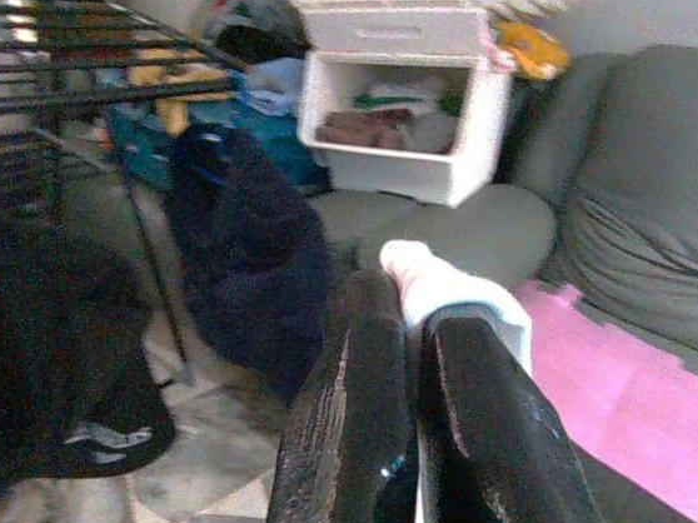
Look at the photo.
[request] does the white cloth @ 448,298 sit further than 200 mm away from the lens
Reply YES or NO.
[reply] NO.
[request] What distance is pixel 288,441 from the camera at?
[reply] Approx. 64 mm.
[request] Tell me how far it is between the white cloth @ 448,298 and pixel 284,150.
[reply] Approx. 963 mm.
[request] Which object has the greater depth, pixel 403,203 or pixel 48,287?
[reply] Pixel 403,203.
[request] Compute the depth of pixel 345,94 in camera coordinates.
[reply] Approx. 1084 mm.
